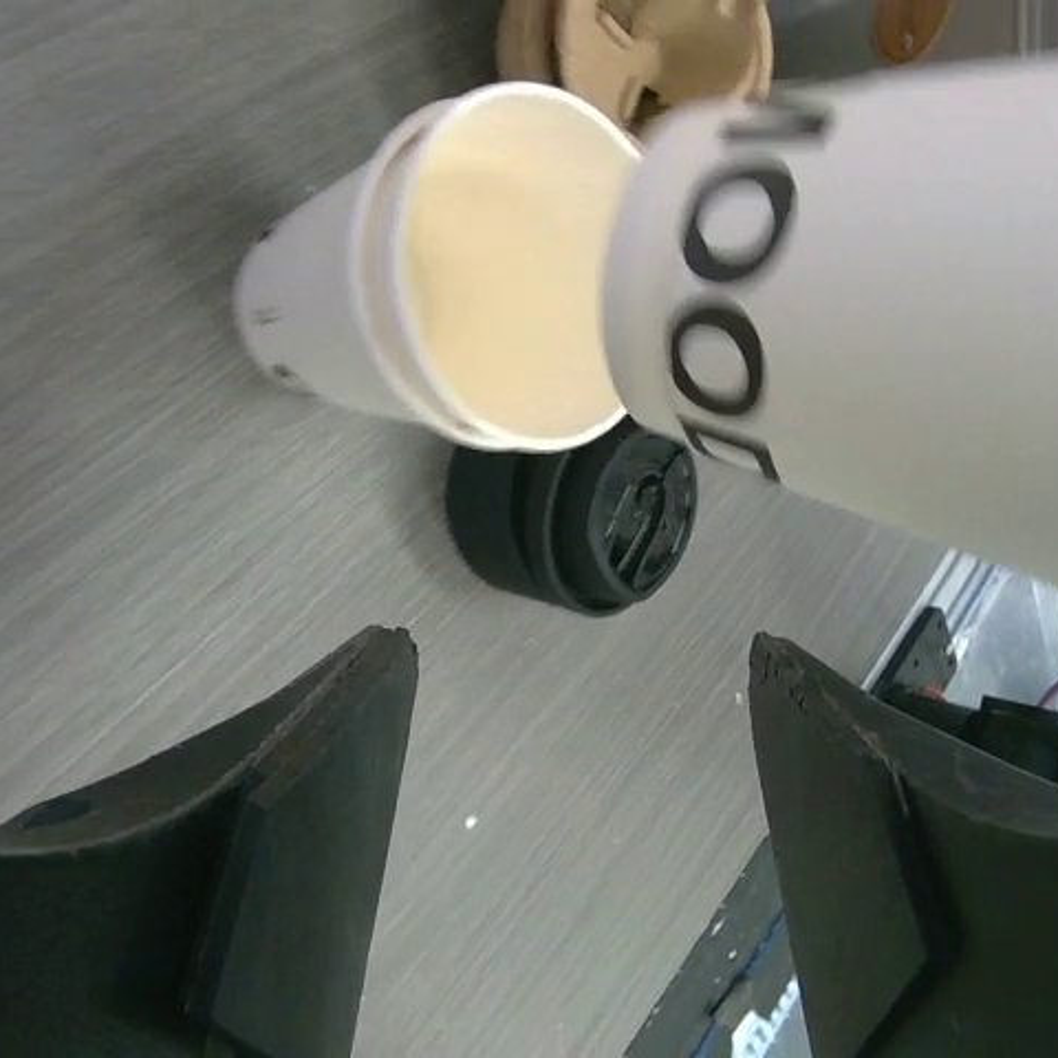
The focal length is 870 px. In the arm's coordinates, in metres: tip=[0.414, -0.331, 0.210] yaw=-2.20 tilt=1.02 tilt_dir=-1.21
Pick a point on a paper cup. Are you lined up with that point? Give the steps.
Paper cup: at (979, 307)
Spot straight below the gripper: (207, 554)
Gap right in the image ~ 0.007 m
Gap up in the image ~ 0.048 m
Image right, in the arm's axes = (cos(yaw), sin(yaw)) = (cos(-2.20), sin(-2.20)) = (-0.589, -0.808)
Image up, in the arm's axes = (-sin(yaw), cos(yaw)) = (0.808, -0.589)
Move = gap right * image right + gap up * image up = 0.007 * (-0.589, -0.808) + 0.048 * (0.808, -0.589) = (0.035, -0.034) m
Target = tip + move = (0.414, -0.331) + (0.035, -0.034) = (0.449, -0.365) m
Distance to move = sqrt(0.035**2 + (-0.034)**2) = 0.049 m
Lined up (within 0.02 m)? 0.049 >= 0.02, so no
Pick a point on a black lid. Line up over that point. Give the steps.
Black lid: at (583, 530)
Spot straight below the gripper: (207, 554)
Gap right in the image ~ 0.110 m
Gap up in the image ~ 0.006 m
Image right, in the arm's axes = (cos(yaw), sin(yaw)) = (cos(-2.20), sin(-2.20)) = (-0.589, -0.808)
Image up, in the arm's axes = (-sin(yaw), cos(yaw)) = (0.808, -0.589)
Move = gap right * image right + gap up * image up = 0.110 * (-0.589, -0.808) + 0.006 * (0.808, -0.589) = (-0.060, -0.092) m
Target = tip + move = (0.414, -0.331) + (-0.060, -0.092) = (0.354, -0.423) m
Distance to move = sqrt((-0.060)**2 + (-0.092)**2) = 0.110 m
Lined up already (within 0.02 m)? 0.110 >= 0.02, so no
